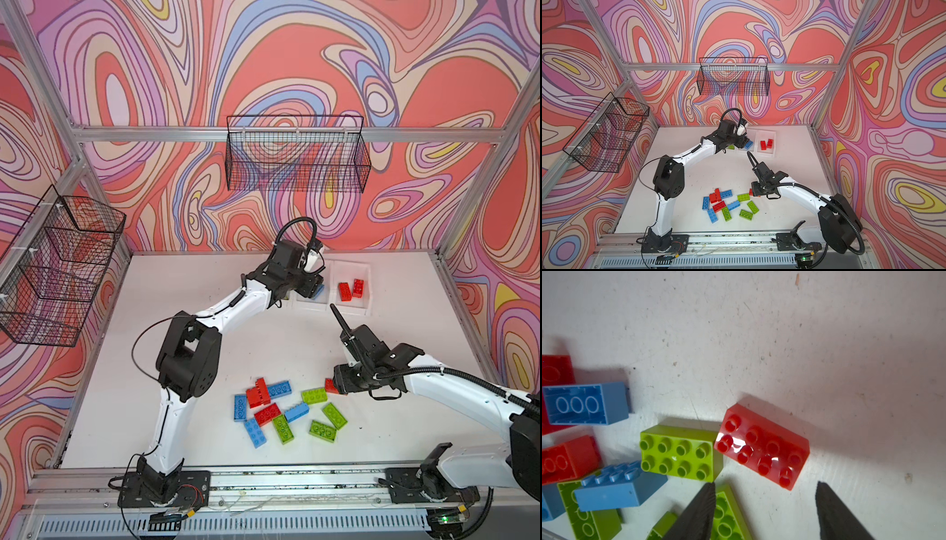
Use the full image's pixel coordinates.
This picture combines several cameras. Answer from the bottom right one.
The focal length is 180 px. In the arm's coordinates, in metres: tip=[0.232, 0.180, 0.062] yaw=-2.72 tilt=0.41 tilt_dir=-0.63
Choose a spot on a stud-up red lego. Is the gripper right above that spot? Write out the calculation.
Stud-up red lego: at (762, 446)
Going straight down, the gripper lands at: (770, 461)
Offset right in the picture ~ -0.006 m
Offset up in the picture ~ 0.010 m
Picture right, in the arm's axes = (cos(yaw), sin(yaw)) = (cos(-2.72), sin(-2.72)) = (-0.912, -0.409)
Picture up, in the arm's axes = (-sin(yaw), cos(yaw)) = (0.409, -0.912)
Move = offset right * picture right + offset up * picture up = -0.006 * (-0.912, -0.409) + 0.010 * (0.409, -0.912) = (0.010, -0.007) m
Target = tip + move = (0.232, 0.180) + (0.010, -0.007) = (0.242, 0.173) m
Distance to move = sqrt(0.010**2 + (-0.007)**2) = 0.012 m
Lined up (within 0.02 m)? 0.012 < 0.02, so yes
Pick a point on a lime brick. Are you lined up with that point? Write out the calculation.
Lime brick: at (679, 451)
Going straight down, the gripper lands at: (770, 461)
Offset right in the picture ~ -0.070 m
Offset up in the picture ~ 0.002 m
Picture right, in the arm's axes = (cos(yaw), sin(yaw)) = (cos(-2.72), sin(-2.72)) = (-0.912, -0.409)
Picture up, in the arm's axes = (-sin(yaw), cos(yaw)) = (0.409, -0.912)
Move = offset right * picture right + offset up * picture up = -0.070 * (-0.912, -0.409) + 0.002 * (0.409, -0.912) = (0.065, 0.027) m
Target = tip + move = (0.232, 0.180) + (0.065, 0.027) = (0.297, 0.207) m
Distance to move = sqrt(0.065**2 + 0.027**2) = 0.070 m
Lined up (within 0.02 m)? 0.070 >= 0.02, so no
